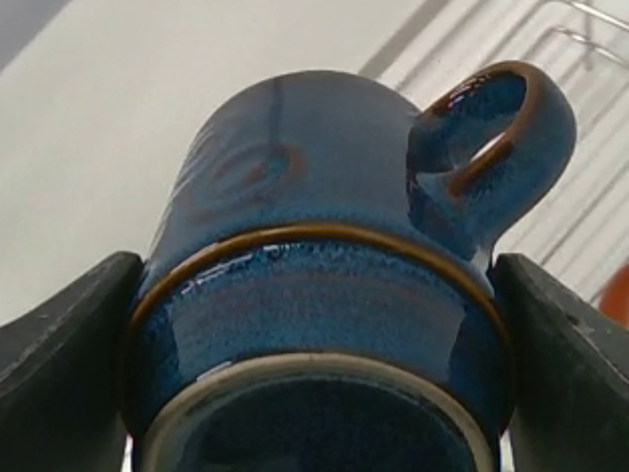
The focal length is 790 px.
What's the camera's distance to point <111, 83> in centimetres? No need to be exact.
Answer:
Somewhere near 61 cm.
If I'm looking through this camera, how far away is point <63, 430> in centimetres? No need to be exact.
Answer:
Approximately 10 cm.
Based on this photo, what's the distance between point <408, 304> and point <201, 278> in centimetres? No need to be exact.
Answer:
Just about 3 cm.
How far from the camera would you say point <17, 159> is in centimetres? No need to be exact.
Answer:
Estimated at 62 cm.
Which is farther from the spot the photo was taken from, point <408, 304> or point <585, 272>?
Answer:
It would be point <585, 272>.
